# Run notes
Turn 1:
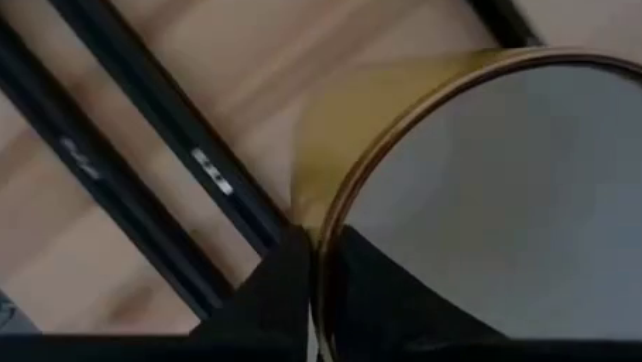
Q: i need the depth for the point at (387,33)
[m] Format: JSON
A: {"estimate_m": 0.227}
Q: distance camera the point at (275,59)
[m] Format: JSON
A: {"estimate_m": 0.233}
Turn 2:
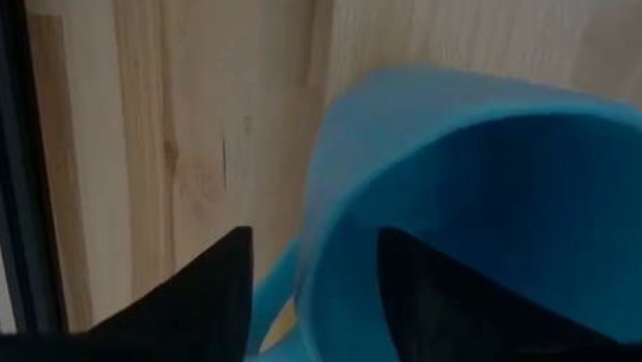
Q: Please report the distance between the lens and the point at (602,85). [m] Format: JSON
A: {"estimate_m": 0.184}
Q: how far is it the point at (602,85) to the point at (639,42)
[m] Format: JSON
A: {"estimate_m": 0.018}
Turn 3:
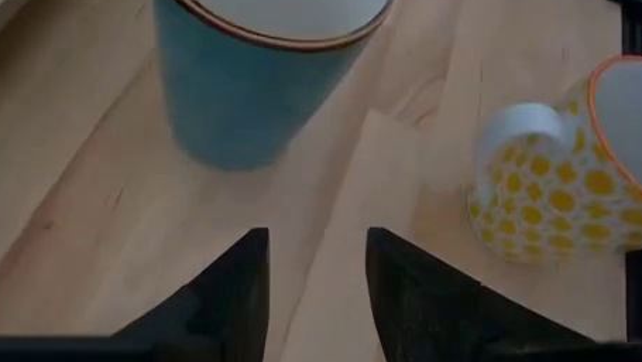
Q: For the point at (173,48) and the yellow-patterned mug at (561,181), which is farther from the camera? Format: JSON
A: {"estimate": "yellow-patterned mug at (561,181)"}
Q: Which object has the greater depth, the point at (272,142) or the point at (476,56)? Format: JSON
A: {"estimate": "point at (476,56)"}
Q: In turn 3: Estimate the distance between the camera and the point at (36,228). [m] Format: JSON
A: {"estimate_m": 0.209}
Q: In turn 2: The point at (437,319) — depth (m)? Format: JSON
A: {"estimate_m": 0.078}
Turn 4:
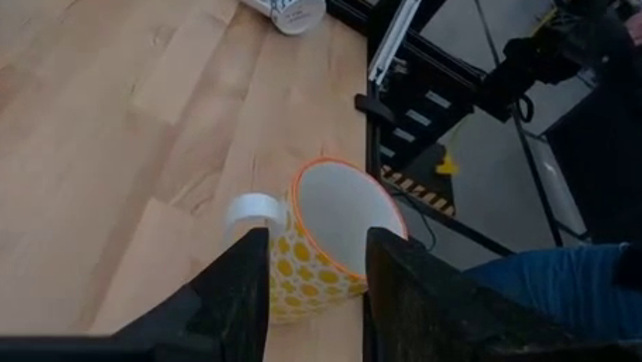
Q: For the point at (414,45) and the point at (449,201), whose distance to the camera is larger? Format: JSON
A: {"estimate": "point at (449,201)"}
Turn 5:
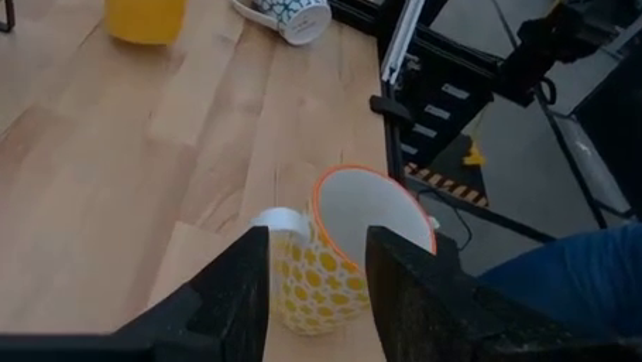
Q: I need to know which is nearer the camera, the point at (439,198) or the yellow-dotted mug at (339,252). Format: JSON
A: {"estimate": "yellow-dotted mug at (339,252)"}
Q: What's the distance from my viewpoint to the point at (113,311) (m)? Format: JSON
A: {"estimate_m": 0.282}
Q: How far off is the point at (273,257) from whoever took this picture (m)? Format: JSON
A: {"estimate_m": 0.310}
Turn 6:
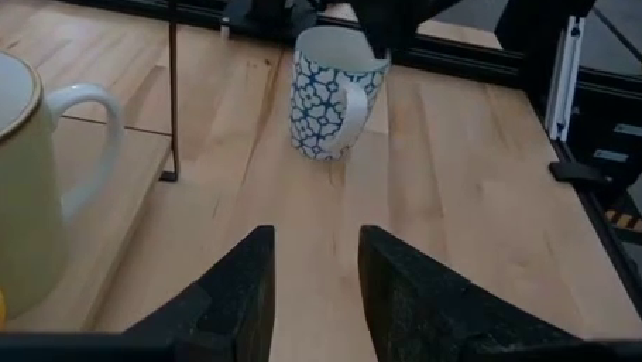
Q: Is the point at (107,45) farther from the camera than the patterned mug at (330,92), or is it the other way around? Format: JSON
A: {"estimate": "point at (107,45)"}
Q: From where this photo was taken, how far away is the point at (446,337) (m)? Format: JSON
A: {"estimate_m": 0.065}
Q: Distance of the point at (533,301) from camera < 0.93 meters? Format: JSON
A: {"estimate": true}
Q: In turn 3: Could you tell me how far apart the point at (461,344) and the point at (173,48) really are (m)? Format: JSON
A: {"estimate_m": 0.147}
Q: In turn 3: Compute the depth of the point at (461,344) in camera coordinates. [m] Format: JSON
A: {"estimate_m": 0.064}
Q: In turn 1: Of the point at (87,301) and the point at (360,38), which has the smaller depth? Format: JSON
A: {"estimate": "point at (360,38)"}
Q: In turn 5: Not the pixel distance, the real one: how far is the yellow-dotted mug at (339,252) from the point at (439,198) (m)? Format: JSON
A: {"estimate_m": 1.915}
